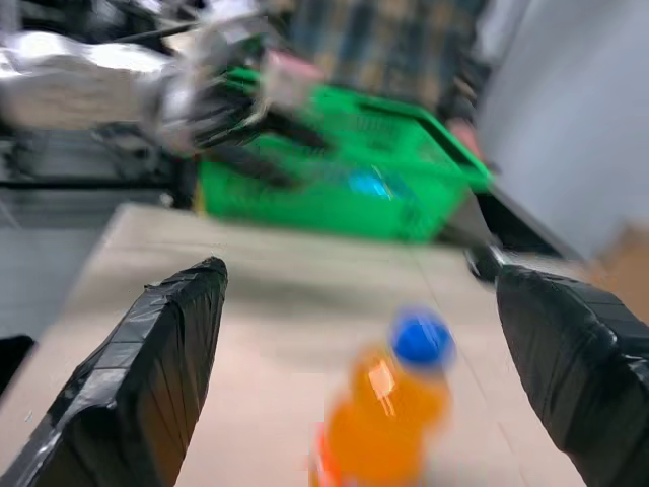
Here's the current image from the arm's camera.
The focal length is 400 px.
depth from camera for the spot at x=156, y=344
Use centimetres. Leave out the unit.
6.4
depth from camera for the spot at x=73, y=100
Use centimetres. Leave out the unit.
29.8
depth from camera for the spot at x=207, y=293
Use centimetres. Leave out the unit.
8.8
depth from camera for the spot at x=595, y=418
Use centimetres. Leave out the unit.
6.5
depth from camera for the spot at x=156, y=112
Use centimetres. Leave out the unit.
30.0
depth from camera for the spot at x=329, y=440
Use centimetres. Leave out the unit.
22.5
